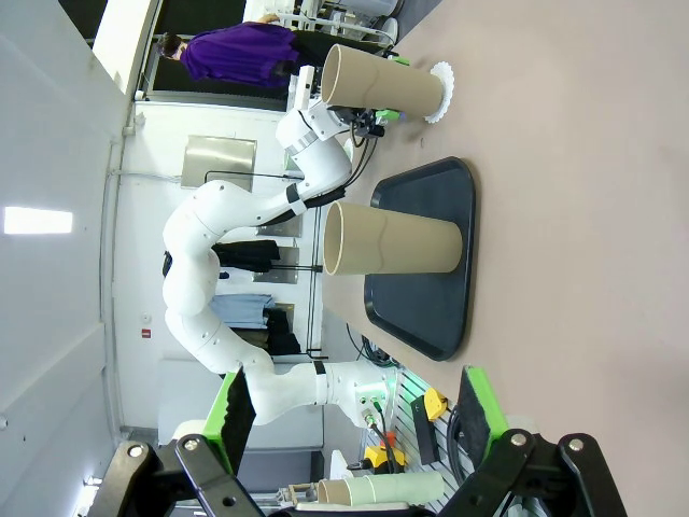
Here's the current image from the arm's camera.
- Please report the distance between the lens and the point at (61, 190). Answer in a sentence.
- The point at (61, 190) lies at roughly 2.47 m from the camera.
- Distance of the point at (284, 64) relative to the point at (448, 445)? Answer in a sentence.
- Between the point at (448, 445) and the point at (284, 64), the distance is 2.24 m.
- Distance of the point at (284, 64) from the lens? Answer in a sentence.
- The depth of the point at (284, 64) is 2.15 m.
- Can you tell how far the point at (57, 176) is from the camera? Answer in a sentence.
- The distance between the lens and the point at (57, 176) is 2.35 m.
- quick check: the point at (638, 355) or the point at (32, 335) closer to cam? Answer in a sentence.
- Weighing the point at (638, 355) against the point at (32, 335) for camera distance, the nearer is the point at (638, 355).
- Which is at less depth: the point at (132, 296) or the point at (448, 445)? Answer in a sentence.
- The point at (132, 296) and the point at (448, 445) differ in depth, and the closer of them is the point at (448, 445).
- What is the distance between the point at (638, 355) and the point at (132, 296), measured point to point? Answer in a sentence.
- The point at (638, 355) and the point at (132, 296) sit about 4.43 m from each other.
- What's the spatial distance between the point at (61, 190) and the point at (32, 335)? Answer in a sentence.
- distance from the point at (61, 190) to the point at (32, 335) is roughly 1.16 m
